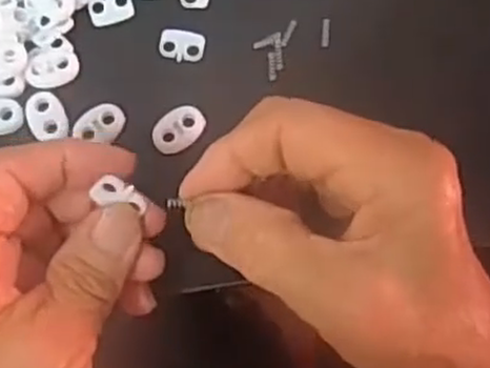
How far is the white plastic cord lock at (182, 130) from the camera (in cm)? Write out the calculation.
Endpoints: (154, 147), (201, 112)
Actual span ≈ 2.4 cm
Apparent span = sqrt((201 - 154)^2 + (147 - 112)^2) = 59 px
Focal length ≈ 760 px
Depth = focal length * actual span / apparent span = 760 * 2.4 / 59 = 30.9 cm
